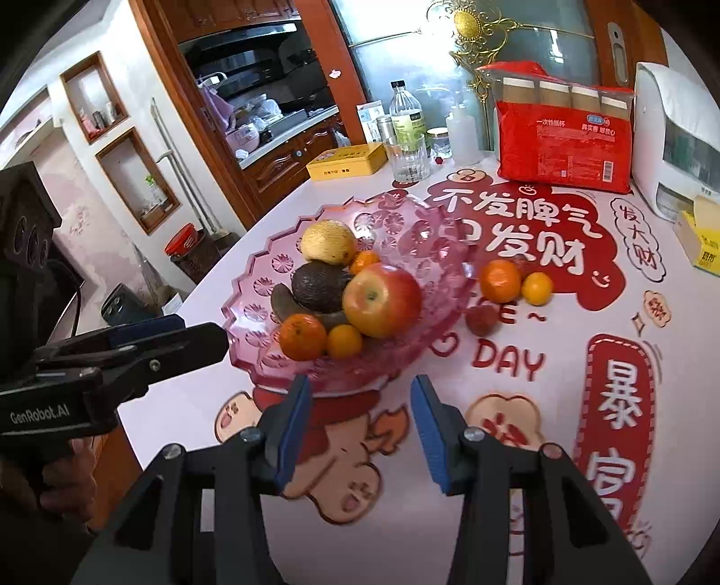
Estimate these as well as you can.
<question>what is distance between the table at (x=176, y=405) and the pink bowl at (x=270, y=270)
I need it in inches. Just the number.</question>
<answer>9</answer>
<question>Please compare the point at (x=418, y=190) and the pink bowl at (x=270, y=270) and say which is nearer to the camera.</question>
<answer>pink bowl at (x=270, y=270)</answer>
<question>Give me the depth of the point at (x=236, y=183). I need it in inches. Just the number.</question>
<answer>45</answer>
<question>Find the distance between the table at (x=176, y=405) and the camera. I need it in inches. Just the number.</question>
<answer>12</answer>
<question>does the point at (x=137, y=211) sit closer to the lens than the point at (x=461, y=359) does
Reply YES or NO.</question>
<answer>NO</answer>
